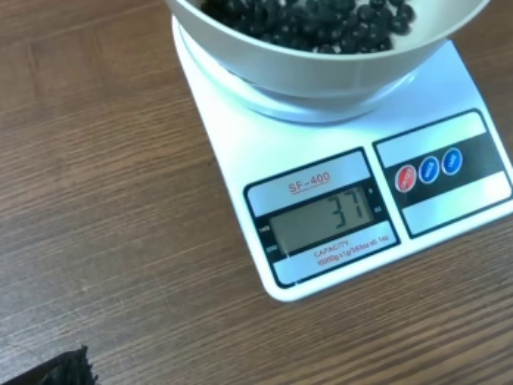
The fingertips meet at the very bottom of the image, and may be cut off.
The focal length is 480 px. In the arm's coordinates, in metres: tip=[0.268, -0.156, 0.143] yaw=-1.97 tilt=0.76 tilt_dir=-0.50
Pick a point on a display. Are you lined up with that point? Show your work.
Display: at (325, 219)
Spot straight below the gripper: (295, 369)
Gap right in the picture ≈ 0.012 m
Gap up in the picture ≈ 0.075 m
Picture right, in the arm's axes = (cos(yaw), sin(yaw)) = (cos(-1.97), sin(-1.97)) = (-0.389, -0.921)
Picture up, in the arm's axes = (-sin(yaw), cos(yaw)) = (0.921, -0.389)
Move = gap right × picture right + gap up × picture up = 0.012 × (-0.389, -0.921) + 0.075 × (0.921, -0.389) = (0.064, -0.040) m
Goal = tip + move = (0.268, -0.156) + (0.064, -0.040) = (0.332, -0.196) m
Distance to move = √(0.064² + (-0.040)²) = 0.075 m
Lined up (within 0.02 m)? 0.075 ≥ 0.02, so no
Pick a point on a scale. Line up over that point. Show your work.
Scale: at (445, 93)
Spot straight below the gripper: (295, 369)
Gap right in the picture ≈ 0.079 m
Gap up in the picture ≈ 0.150 m
Picture right, in the arm's axes = (cos(yaw), sin(yaw)) = (cos(-1.97), sin(-1.97)) = (-0.389, -0.921)
Picture up, in the arm's axes = (-sin(yaw), cos(yaw)) = (0.921, -0.389)
Move = gap right × picture right + gap up × picture up = 0.079 × (-0.389, -0.921) + 0.150 × (0.921, -0.389) = (0.107, -0.131) m
Goal = tip + move = (0.268, -0.156) + (0.107, -0.131) = (0.375, -0.287) m
Distance to move = √(0.107² + (-0.131)²) = 0.169 m
Lined up to begin with (within 0.02 m)? 0.169 ≥ 0.02, so no
